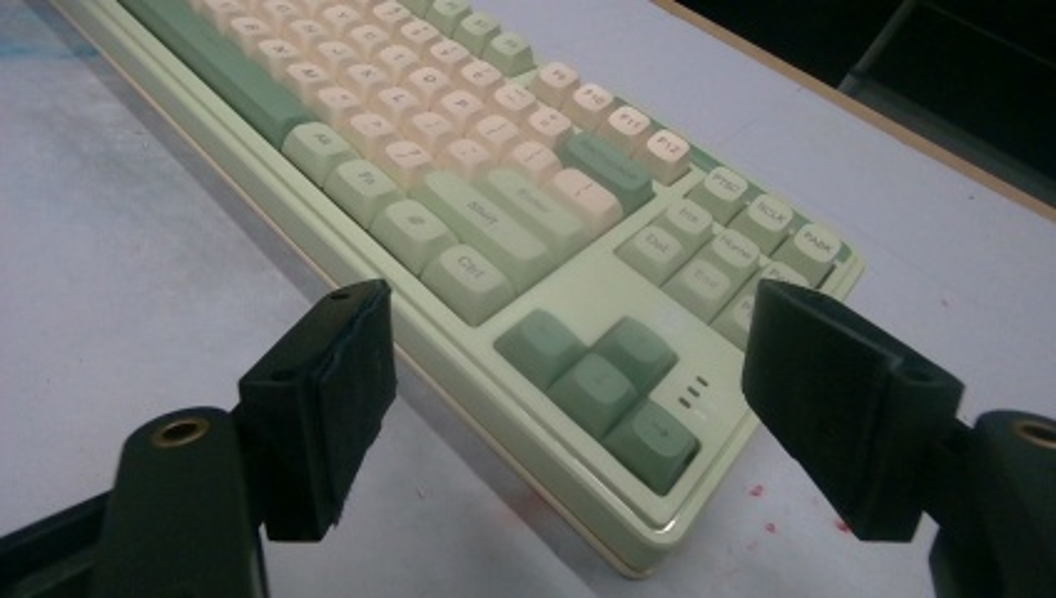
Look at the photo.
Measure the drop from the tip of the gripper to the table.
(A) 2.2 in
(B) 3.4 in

(A) 2.2 in

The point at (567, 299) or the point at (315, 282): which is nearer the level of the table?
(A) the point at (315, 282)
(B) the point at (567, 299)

(A) the point at (315, 282)

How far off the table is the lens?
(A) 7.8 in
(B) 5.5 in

(B) 5.5 in

